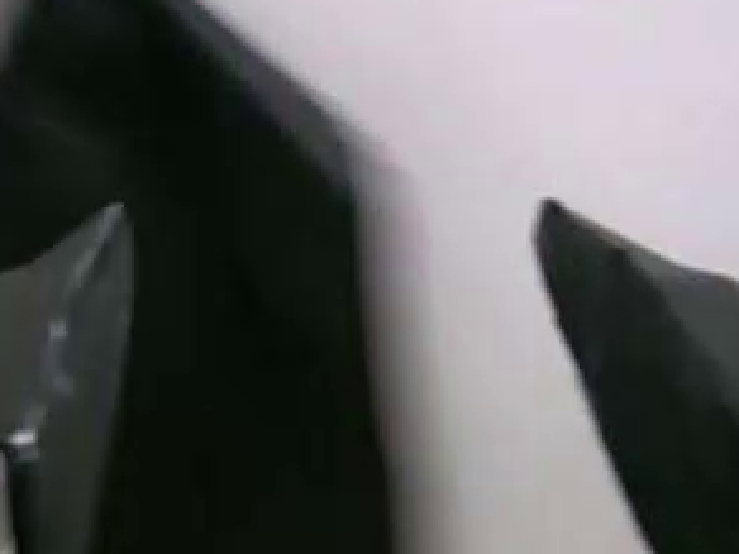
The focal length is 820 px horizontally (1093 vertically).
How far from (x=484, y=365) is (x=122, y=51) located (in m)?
0.235

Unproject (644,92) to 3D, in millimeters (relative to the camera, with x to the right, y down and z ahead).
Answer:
(133, -69, 430)

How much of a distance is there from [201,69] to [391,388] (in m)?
0.161

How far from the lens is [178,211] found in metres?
0.379

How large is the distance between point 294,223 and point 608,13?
0.172 m

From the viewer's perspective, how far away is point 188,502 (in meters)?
0.426

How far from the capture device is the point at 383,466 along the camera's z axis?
42.4 cm

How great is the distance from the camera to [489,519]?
503mm

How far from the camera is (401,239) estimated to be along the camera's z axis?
1.448 feet

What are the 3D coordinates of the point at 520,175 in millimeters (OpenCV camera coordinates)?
(75, -39, 437)

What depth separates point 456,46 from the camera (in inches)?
16.21

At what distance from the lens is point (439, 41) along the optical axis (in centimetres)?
41.0

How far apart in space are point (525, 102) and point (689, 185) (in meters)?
0.094

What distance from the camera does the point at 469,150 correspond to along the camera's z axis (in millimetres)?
430

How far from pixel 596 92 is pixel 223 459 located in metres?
0.232

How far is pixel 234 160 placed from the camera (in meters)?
0.370

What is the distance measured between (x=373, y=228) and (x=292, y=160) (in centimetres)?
7.8

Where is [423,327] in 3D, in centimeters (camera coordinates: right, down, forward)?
(2.7, 2.1, 45.9)
